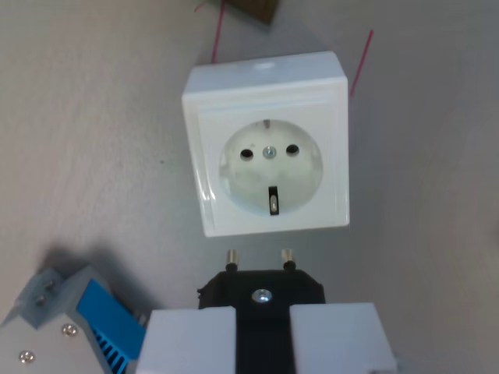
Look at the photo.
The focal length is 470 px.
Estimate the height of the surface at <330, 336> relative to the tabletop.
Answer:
About 0.137 meters.
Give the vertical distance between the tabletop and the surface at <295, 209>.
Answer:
About 0.049 meters.
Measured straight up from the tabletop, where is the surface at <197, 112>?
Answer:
About 0.049 meters.
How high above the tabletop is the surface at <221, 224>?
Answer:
About 0.051 meters.
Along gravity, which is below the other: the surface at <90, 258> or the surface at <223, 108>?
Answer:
The surface at <90, 258>.
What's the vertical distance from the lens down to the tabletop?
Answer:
About 0.214 meters.
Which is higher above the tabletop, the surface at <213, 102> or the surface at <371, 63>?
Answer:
The surface at <213, 102>.
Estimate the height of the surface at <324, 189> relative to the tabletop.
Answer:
About 0.050 meters.
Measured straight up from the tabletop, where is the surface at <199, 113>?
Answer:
About 0.049 meters.
